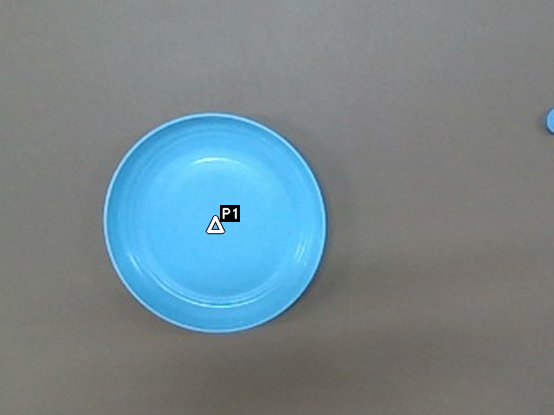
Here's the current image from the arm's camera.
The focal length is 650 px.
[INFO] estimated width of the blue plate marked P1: 20 centimeters
